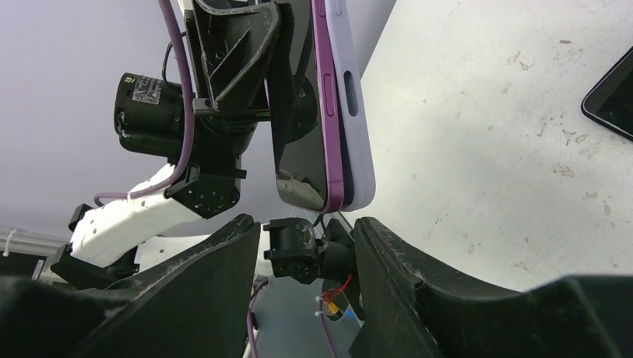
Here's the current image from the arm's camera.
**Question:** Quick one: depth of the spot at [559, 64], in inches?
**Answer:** 13.8 in

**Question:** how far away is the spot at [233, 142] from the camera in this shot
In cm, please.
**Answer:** 31.4 cm

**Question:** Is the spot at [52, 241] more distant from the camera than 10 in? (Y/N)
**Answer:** Y

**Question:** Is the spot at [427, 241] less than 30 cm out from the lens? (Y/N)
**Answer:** N

